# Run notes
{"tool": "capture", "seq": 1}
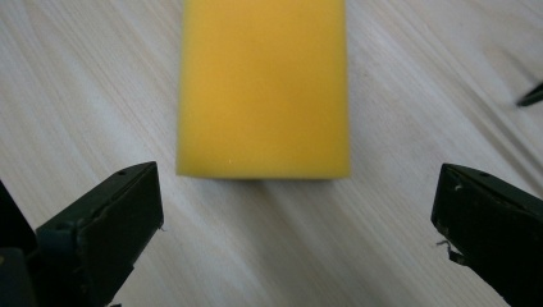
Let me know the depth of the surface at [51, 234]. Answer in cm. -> About 5.5 cm
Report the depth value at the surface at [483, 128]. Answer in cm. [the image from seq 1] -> About 13.9 cm
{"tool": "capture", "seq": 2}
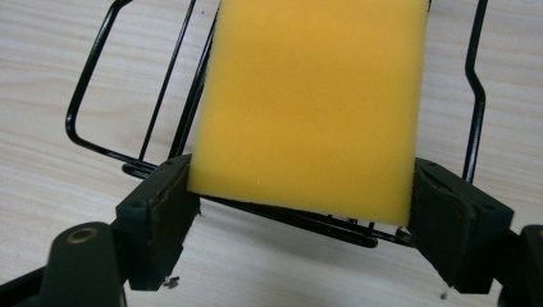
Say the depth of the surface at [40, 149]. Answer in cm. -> About 16.9 cm
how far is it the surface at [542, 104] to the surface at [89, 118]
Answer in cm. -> About 25.9 cm
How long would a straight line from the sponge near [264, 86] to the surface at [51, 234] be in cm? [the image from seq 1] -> About 8.6 cm
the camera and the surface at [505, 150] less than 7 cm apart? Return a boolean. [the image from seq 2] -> False
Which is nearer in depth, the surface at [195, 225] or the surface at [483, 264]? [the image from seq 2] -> The surface at [483, 264]
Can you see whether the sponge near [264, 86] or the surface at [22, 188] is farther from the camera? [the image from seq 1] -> The surface at [22, 188]
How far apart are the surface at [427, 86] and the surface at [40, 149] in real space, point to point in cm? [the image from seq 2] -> About 23.3 cm
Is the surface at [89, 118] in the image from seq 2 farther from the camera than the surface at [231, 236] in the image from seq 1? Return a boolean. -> True
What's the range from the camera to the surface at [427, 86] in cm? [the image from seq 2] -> About 15.7 cm
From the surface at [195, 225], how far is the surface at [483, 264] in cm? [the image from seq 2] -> About 13.0 cm
